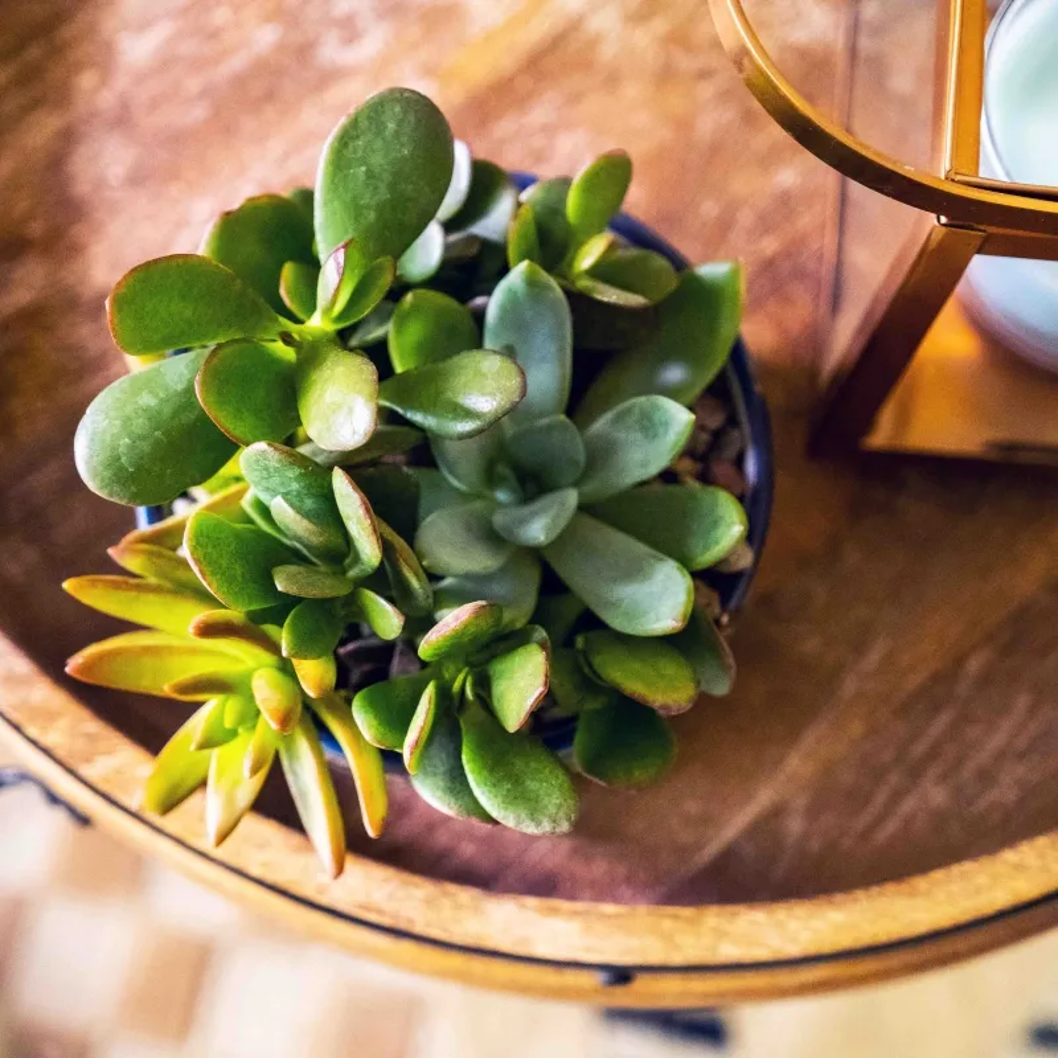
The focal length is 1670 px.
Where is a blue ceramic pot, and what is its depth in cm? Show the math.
Position in the image: (750, 464)
Opposite edges: (322, 729), (761, 396)
Size in pixels = √((761 − 322)² + (729 − 396)²) = 551 px
Physical size ≈ 12.0 cm
Depth = focal length × physical size ÷ size in pixels = 1670 × 12.0 ÷ 551 = 36.4 cm
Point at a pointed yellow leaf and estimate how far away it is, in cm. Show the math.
Position in the image: (314, 794)
Opposite edges: (298, 721), (337, 876)
Size in pixels = √((337 − 298)² + (876 − 721)²) = 160 px
Physical size ≈ 3.1 cm
Depth = focal length × physical size ÷ size in pixels = 1670 × 3.1 ÷ 160 = 32.4 cm
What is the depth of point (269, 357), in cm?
30.3
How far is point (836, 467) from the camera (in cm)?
41.4
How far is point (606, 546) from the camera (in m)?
0.331
